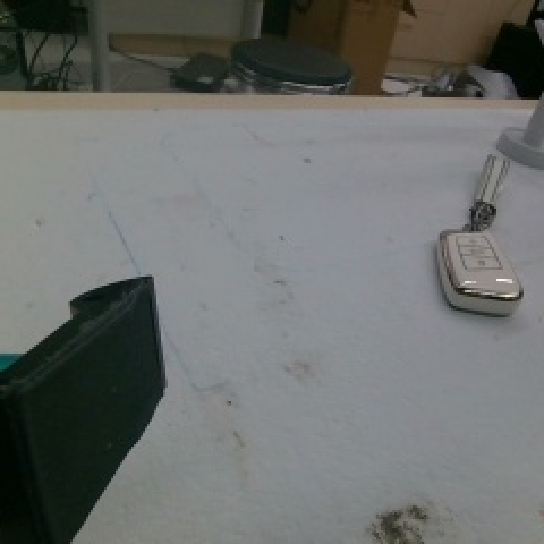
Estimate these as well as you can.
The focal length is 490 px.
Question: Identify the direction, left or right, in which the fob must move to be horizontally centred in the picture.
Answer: left

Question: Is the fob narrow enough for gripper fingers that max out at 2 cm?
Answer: no

